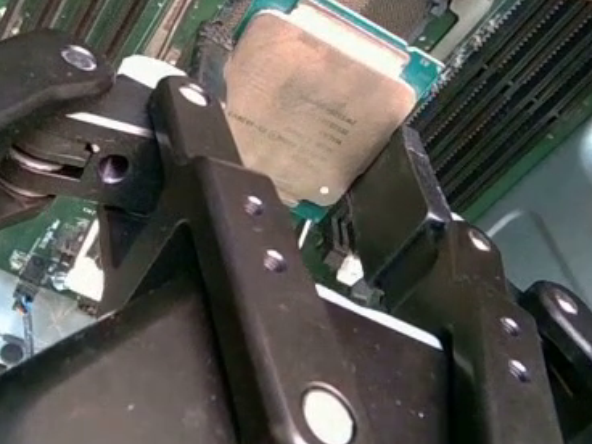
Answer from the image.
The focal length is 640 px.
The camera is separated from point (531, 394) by 89 millimetres.
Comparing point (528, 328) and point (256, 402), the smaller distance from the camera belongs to point (256, 402).
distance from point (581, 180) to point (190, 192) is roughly 152 millimetres
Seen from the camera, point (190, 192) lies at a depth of 90 millimetres.
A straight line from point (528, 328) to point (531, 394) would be 16 millimetres long.
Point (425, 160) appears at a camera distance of 142 millimetres.
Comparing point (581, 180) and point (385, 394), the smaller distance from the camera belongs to point (385, 394).
